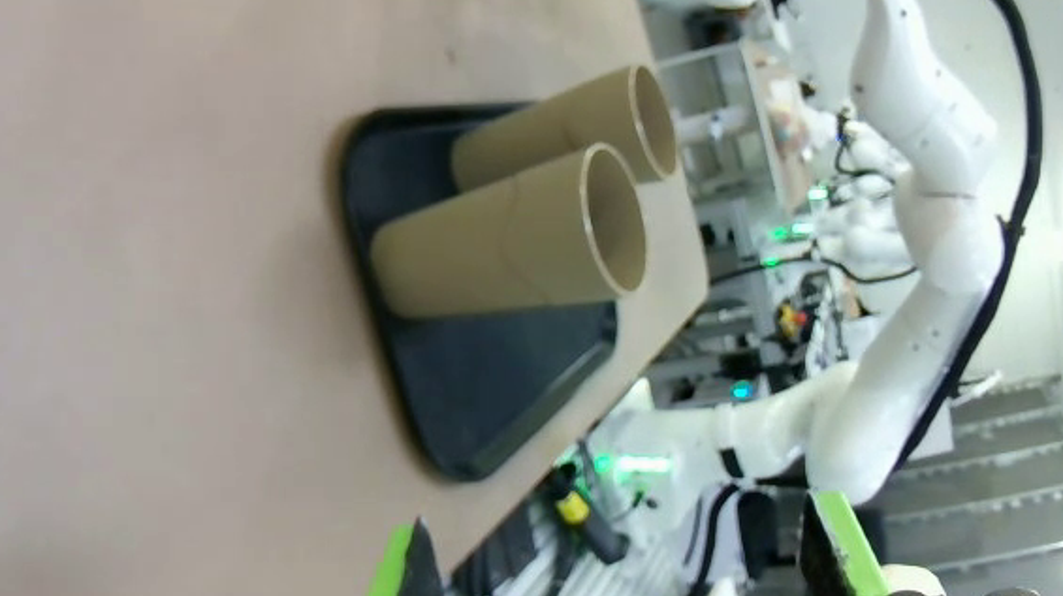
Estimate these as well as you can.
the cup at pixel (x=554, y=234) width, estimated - 7.2 cm.
